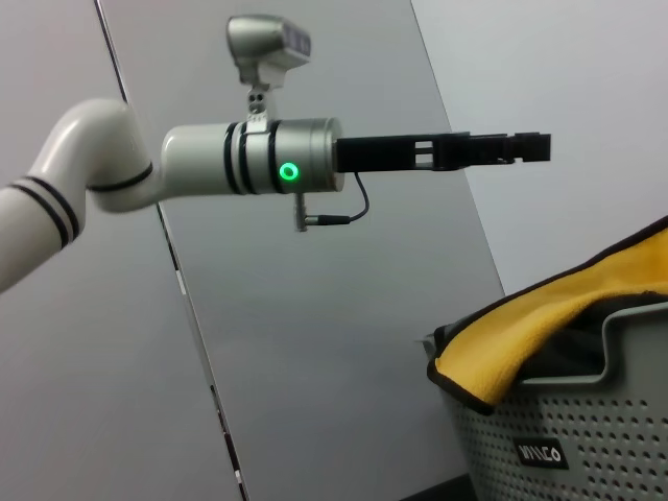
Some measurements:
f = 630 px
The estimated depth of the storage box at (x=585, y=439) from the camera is 40.3 centimeters.
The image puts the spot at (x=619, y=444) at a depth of 37.7 centimeters.
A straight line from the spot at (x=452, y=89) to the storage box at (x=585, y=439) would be 55.4 centimeters long.
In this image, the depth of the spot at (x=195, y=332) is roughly 71.0 centimeters.
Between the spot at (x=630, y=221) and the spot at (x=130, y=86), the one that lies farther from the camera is the spot at (x=130, y=86).
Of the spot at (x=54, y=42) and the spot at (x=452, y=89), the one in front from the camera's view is the spot at (x=54, y=42).
